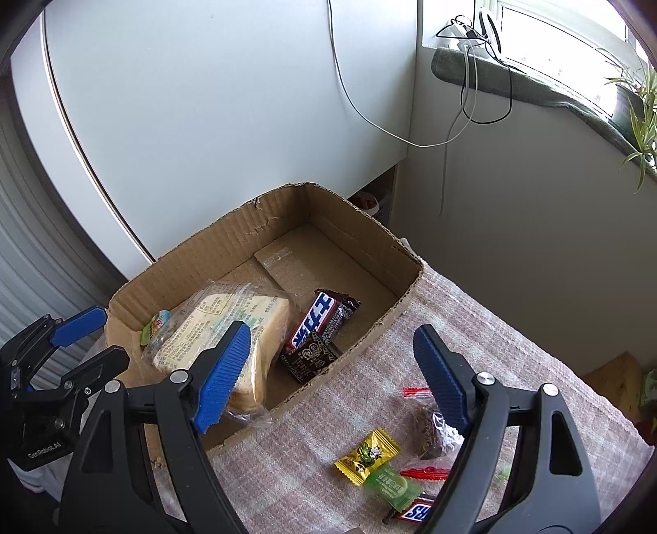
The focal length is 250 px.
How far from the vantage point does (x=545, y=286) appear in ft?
1.563

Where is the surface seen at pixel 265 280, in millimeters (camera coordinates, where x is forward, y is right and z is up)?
(253, -66, -21)

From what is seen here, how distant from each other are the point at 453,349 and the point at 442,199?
1.665 ft

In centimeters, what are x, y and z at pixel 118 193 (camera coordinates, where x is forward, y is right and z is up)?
(18.6, -21.7, 6.8)

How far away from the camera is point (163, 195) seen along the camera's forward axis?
0.233m

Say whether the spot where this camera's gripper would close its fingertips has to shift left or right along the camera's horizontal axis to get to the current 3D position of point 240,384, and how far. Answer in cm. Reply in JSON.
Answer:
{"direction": "left", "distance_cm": 5.1}

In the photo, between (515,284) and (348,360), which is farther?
(515,284)

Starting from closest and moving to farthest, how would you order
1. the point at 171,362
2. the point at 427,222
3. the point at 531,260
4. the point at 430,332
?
1. the point at 430,332
2. the point at 171,362
3. the point at 531,260
4. the point at 427,222

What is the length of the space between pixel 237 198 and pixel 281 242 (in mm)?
103

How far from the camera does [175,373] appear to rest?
69mm

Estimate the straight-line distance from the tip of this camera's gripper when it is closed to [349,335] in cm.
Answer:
9.3

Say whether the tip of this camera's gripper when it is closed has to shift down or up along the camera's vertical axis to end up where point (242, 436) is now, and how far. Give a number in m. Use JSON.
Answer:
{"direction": "down", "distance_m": 0.071}

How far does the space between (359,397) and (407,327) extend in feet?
0.249

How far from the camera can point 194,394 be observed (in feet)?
0.208

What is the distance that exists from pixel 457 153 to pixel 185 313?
1.953ft

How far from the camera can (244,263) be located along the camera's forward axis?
0.885 feet

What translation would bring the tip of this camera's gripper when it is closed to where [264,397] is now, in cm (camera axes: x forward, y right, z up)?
(0.9, -4.2, -4.9)

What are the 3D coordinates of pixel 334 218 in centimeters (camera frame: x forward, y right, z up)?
(26.0, 0.5, 4.3)

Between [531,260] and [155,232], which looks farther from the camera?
[531,260]

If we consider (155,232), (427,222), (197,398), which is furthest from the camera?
(427,222)

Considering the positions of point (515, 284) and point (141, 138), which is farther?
point (515, 284)

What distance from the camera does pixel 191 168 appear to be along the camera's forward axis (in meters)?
0.244

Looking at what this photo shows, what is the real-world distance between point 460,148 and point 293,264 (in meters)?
0.477

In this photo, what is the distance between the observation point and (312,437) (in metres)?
0.164

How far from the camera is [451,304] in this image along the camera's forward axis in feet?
0.740

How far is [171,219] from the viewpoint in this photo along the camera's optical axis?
0.257m

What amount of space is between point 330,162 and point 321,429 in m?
0.397
